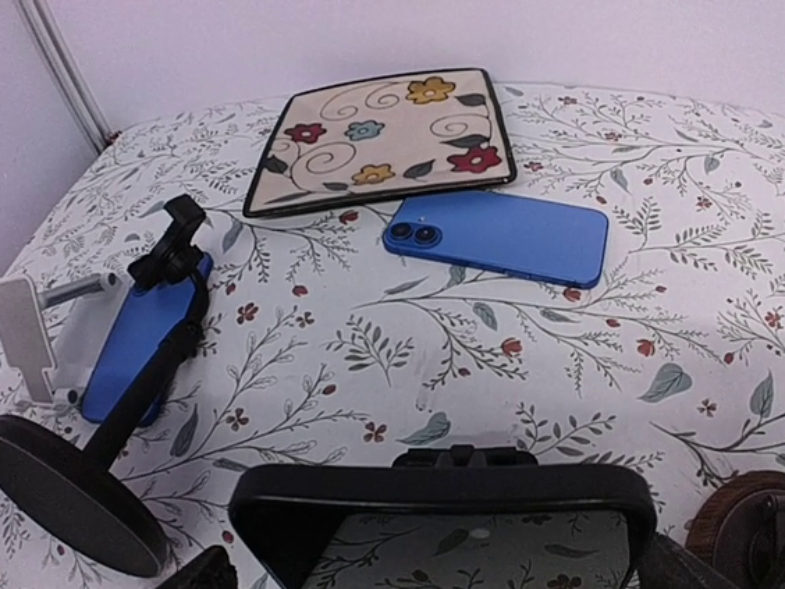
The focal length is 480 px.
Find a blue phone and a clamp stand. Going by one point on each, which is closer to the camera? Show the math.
Blue phone: pixel (524, 237), depth ≈ 30.1 cm
Clamp stand: pixel (60, 483), depth ≈ 14.3 cm
Comparison: 14.3 < 30.1
Closer: clamp stand
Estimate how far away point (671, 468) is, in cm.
20.7
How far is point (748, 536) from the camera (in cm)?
17.0
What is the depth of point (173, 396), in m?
0.269
